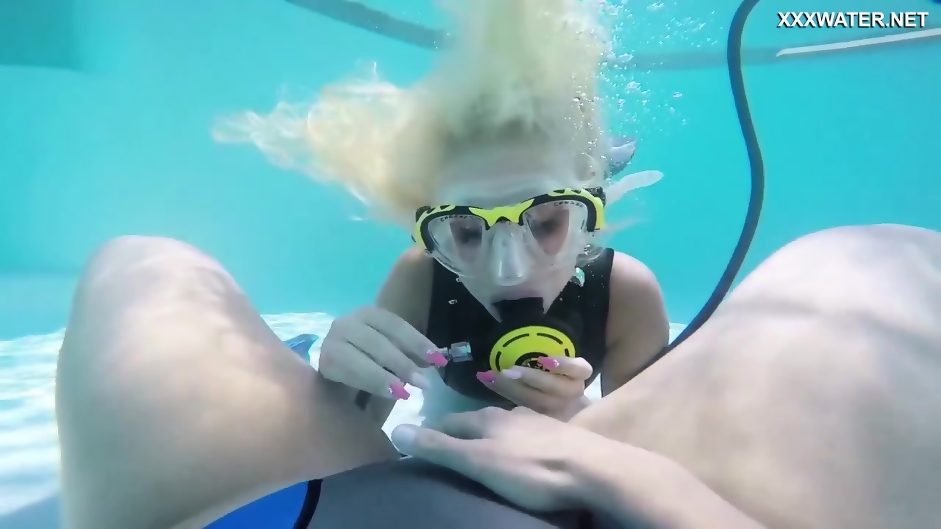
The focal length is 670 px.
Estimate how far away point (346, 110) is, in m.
0.775
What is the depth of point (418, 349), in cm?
43.8
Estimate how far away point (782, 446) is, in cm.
27.2
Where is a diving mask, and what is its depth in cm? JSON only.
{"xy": [510, 234], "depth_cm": 55.7}
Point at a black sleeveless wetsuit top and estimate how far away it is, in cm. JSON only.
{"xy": [478, 322], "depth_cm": 64.3}
